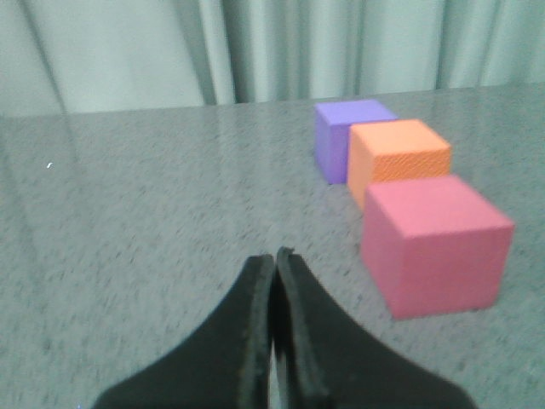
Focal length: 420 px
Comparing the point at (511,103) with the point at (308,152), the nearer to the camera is the point at (308,152).
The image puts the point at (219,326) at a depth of 0.08 m.
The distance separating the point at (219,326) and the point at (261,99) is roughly 0.58 m.
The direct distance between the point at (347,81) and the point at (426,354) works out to 0.50 m.
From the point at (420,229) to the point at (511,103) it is 0.45 m.
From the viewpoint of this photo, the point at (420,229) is 0.22 m away.
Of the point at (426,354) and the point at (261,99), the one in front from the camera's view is the point at (426,354).
